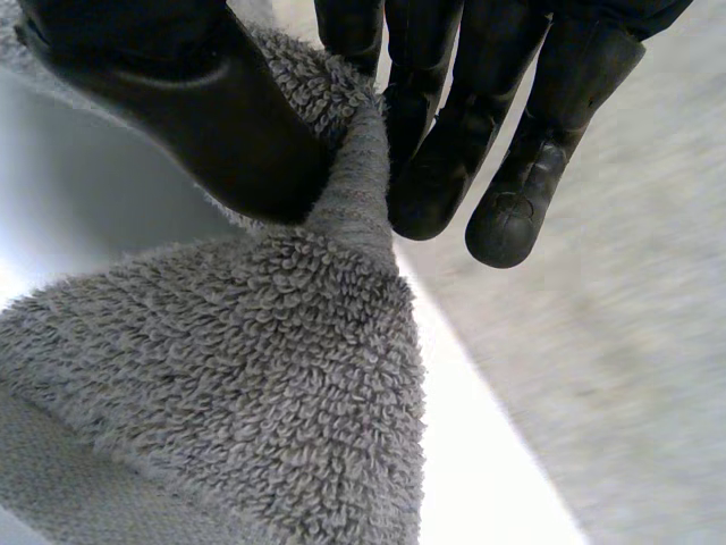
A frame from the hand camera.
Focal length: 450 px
In this image, the depth of the spot at pixel (606,319) is roughly 0.508 m.
The photo places the spot at pixel (570,523) at a depth of 0.530 m.
distance from the spot at pixel (606,319) to the spot at pixel (570,523) is roughly 0.250 m
The camera sees the spot at pixel (446,303) at a depth of 0.604 m.
The actual distance between the spot at pixel (661,176) and the spot at pixel (605,313) is close to 0.160 m.
From where the picture was taken, the spot at pixel (661,176) is about 0.471 m away.
The camera sees the spot at pixel (589,369) at a depth of 0.521 m.
Taking depth into account, the spot at pixel (661,412) and the spot at pixel (589,369) are 0.082 m apart.
